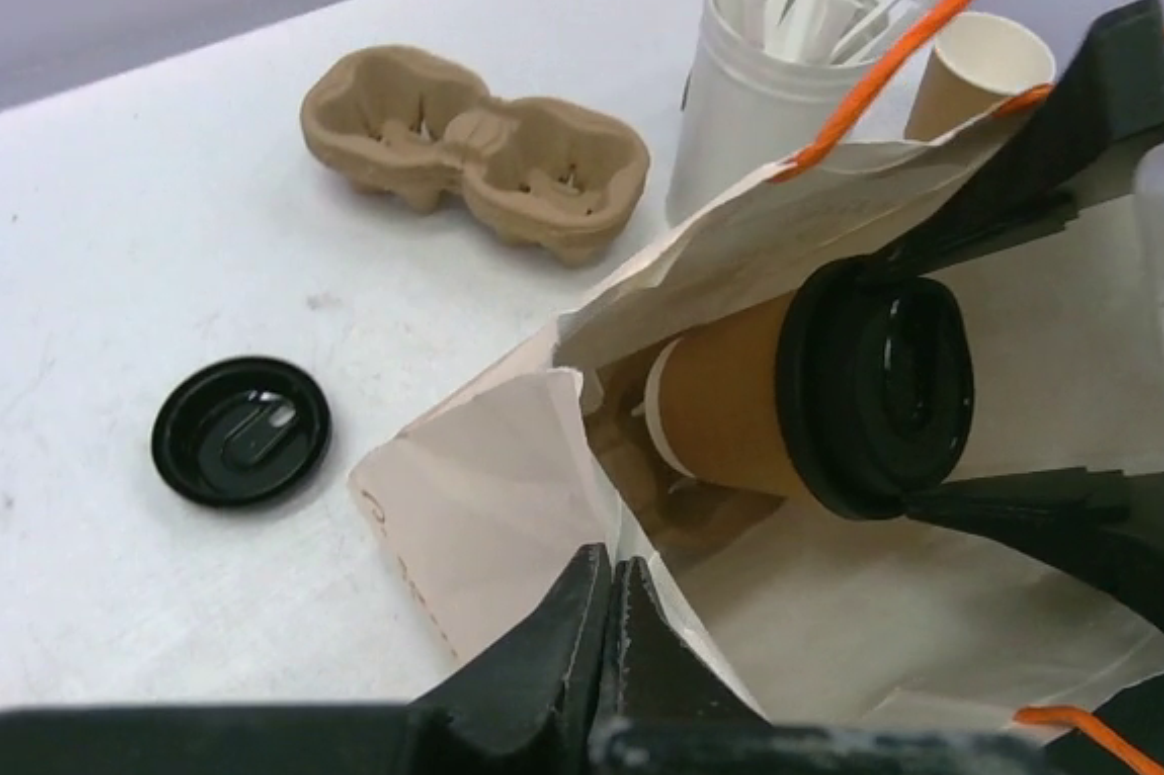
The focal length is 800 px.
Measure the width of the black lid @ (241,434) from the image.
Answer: approximately 90 millimeters
